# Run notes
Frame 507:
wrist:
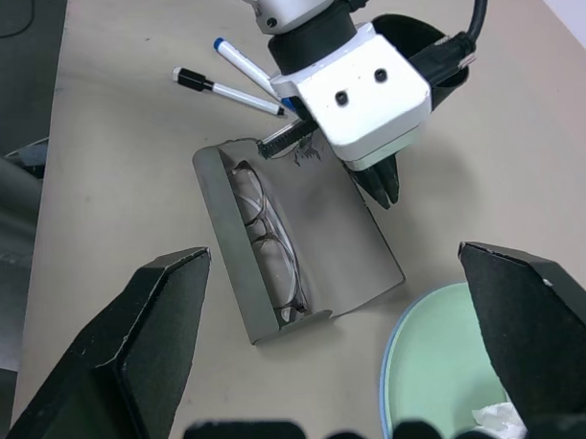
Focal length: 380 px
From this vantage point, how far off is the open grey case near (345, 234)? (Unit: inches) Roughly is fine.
11 in.
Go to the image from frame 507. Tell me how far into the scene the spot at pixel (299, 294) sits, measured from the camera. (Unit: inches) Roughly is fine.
10 in.
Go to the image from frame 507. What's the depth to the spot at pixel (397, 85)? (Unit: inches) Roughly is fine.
6 in.
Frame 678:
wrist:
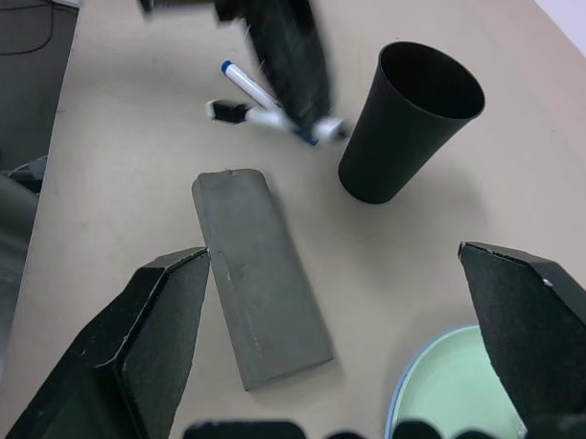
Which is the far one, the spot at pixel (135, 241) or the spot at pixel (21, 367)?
The spot at pixel (135, 241).
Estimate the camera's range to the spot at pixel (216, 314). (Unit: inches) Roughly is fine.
10 in.
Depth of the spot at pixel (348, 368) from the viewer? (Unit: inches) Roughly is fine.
10 in.
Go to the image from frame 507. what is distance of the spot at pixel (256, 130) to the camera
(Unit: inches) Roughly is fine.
13 in.
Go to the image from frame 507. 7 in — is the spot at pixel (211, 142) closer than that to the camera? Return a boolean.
False
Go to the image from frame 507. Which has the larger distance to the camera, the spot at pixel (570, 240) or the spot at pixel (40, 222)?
The spot at pixel (570, 240).
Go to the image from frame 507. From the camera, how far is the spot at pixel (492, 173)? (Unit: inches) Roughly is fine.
15 in.
